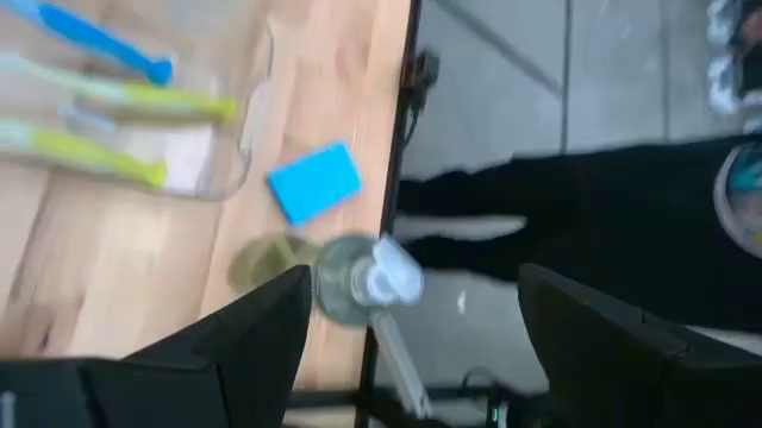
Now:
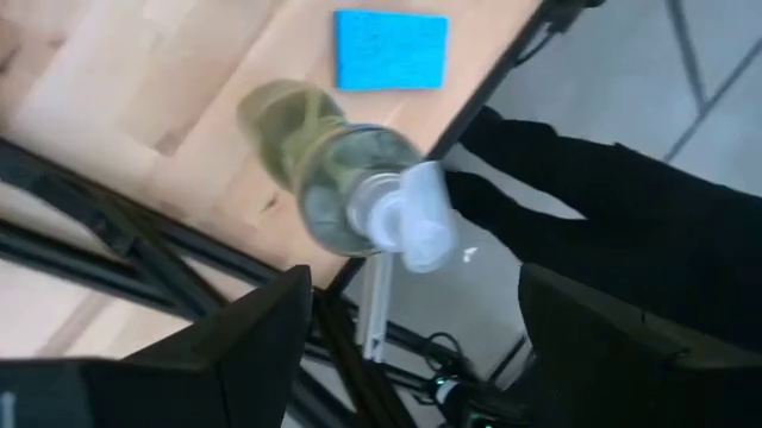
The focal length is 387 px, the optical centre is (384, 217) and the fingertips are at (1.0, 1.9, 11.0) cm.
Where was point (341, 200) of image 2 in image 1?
[344, 292]
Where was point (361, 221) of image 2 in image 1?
[363, 296]
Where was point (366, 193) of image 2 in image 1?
[357, 278]
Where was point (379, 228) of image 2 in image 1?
[375, 292]
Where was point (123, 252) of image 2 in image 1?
out of view
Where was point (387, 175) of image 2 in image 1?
[363, 260]
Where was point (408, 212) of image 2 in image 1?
[387, 271]
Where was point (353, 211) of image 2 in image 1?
[355, 294]
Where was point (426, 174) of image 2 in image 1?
[387, 243]
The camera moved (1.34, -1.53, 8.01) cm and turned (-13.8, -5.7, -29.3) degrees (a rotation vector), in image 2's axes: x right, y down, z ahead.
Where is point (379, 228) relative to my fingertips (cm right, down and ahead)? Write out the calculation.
Same point in image 1: (375, 292)
Lens distortion: small
Corrected for the turn = (375, 292) rotated by (13.8, 5.7, 29.3) degrees = (400, 198)
Shift in y = 198 - 228 = -30 px
Pixels from centre = 198 - 217 = -19 px
Depth = (focal length * move down - pixels from centre * move ahead) / shift = (387 * (-1.53) - (-19) * 8.01) / (-30) = (-592.11 - (-152.19)) / (-30) = -439.92 / (-30) = 14.7 cm
Right of the camera = (x - centre x) * depth / focal length = (379 - 384) * 14.7 / 387 = -0.2 cm
Down from the camera = (y - centre y) * depth / focal length = (228 - 217) * 14.7 / 387 = 0.4 cm
From the fingertips = (right, down, depth) - fingertips = (-0.2, 0.4, 14.7) - (1.0, 1.9, 11.0) = (-1.2, -1.5, 3.7) cm
Would the fingertips close on that exact spot? no
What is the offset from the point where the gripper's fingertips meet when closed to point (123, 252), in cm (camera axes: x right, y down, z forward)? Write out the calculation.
Same point in image 1: out of view, so can't triangulate
Estimated depth ≈ 25.8 cm
Right of the camera ≈ -17.6 cm
Down from the camera ≈ 2.3 cm
From the fingertips = (right, down, depth) - fingertips = (-17.6, 2.3, 25.8) - (1.0, 1.9, 11.0) = (-18.6, 0.4, 14.8) cm
Would the fingertips close on that exact spot? no
